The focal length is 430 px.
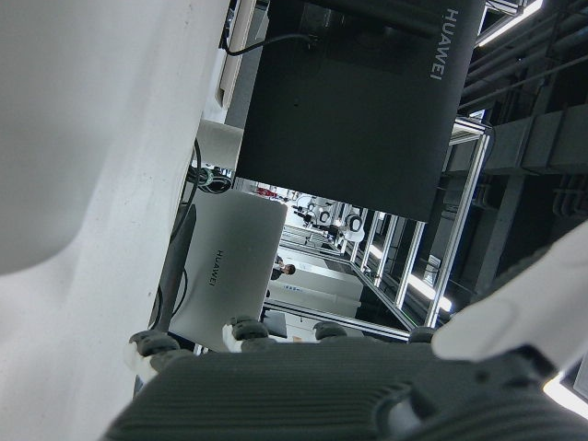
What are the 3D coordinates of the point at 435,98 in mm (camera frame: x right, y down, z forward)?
(214, -186, 648)

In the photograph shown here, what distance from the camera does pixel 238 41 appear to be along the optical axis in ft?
2.948

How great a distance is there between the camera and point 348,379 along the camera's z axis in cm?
9.4

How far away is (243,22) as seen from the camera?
89.7 centimetres

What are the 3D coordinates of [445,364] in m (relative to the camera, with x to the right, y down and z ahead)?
(0.033, 0.031, 0.092)

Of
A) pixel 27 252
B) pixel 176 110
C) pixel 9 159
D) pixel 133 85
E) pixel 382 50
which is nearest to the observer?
pixel 9 159

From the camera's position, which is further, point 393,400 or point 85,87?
point 85,87

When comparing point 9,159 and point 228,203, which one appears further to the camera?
point 228,203

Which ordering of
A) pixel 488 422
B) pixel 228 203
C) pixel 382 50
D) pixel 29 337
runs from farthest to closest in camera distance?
pixel 228 203
pixel 382 50
pixel 29 337
pixel 488 422

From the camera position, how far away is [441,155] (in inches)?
25.81

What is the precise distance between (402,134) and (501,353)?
1.957 feet

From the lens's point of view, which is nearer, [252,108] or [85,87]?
[85,87]

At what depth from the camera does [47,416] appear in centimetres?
26.0

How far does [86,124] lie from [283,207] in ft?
1.894

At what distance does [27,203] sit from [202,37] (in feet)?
0.853

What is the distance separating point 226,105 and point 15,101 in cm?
91.8

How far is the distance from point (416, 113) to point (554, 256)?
583mm

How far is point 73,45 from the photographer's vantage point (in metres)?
0.185

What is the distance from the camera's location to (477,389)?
0.082m

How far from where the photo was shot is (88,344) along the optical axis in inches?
11.76

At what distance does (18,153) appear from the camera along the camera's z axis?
0.167 metres

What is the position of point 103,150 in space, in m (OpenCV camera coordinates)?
(-0.108, -0.040, 0.243)

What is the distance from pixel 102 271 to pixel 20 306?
9.3 centimetres
